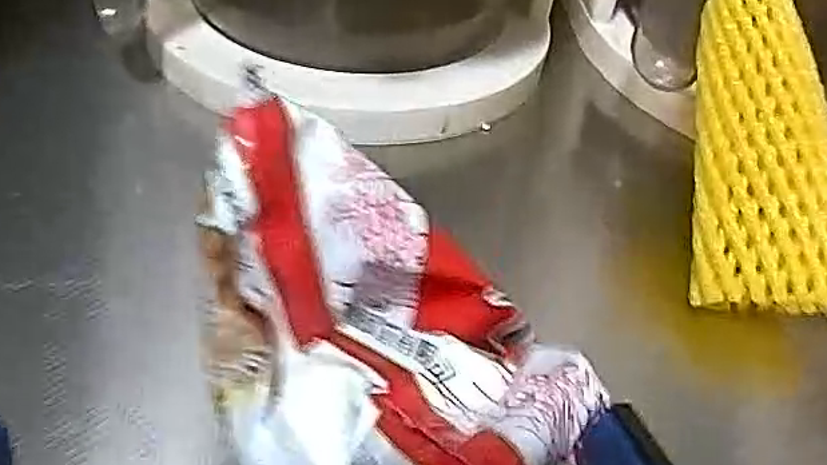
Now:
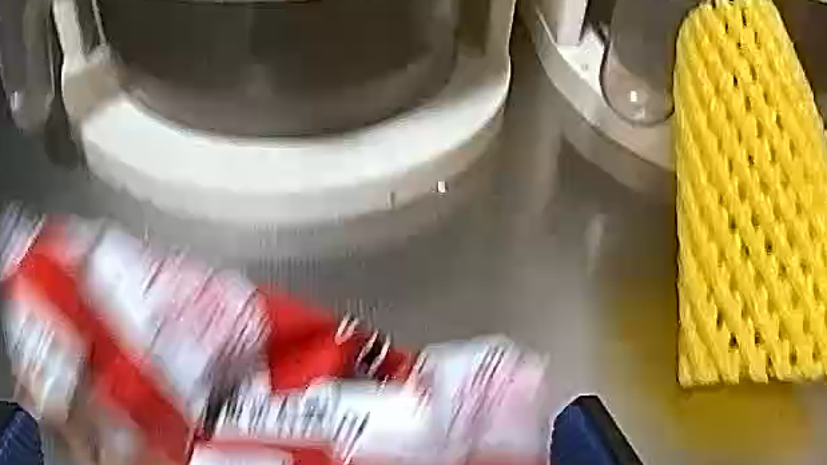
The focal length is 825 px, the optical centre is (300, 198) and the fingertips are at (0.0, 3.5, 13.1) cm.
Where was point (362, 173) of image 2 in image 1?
[417, 105]
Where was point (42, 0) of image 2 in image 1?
out of view
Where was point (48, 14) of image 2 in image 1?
out of view
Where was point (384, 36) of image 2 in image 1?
out of view
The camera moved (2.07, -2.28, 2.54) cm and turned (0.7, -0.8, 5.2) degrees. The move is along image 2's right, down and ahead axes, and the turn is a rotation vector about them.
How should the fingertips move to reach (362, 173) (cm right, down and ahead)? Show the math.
In image 1: (417, 105)
Lens distortion: small
Corrected for the turn = (417, 105) rotated by (-0.7, 0.8, -5.2) degrees = (420, 104)
Shift in y = 104 - 173 = -69 px
Pixels from centre = 104 - 198 = -94 px
Depth = (focal length * move down - pixels from centre * move ahead) / shift = (825 * (-2.28) - (-94) * 2.54) / (-69) = (-1881 - (-238.76)) / (-69) = -1642.24 / (-69) = 23.8 cm
Right of the camera = (x - centre x) * depth / focal length = (362 - 300) * 23.8 / 825 = 1.8 cm
Down from the camera = (y - centre y) * depth / focal length = (173 - 198) * 23.8 / 825 = -0.7 cm
Offset = (right, down, depth) - fingertips = (1.8, -0.7, 23.8) - (0.0, 3.5, 13.1) = (1.8, -4.2, 10.7) cm
Between the fingers? no
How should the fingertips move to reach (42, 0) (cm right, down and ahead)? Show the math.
In image 1: out of view, so can't triangulate
Depth ~ 21.7 cm
Right of the camera ~ -7.2 cm
Down from the camera ~ -5.5 cm
Offset = (right, down, depth) - fingertips = (-7.2, -5.5, 21.7) - (0.0, 3.5, 13.1) = (-7.2, -9.0, 8.6) cm
Between the fingers? no
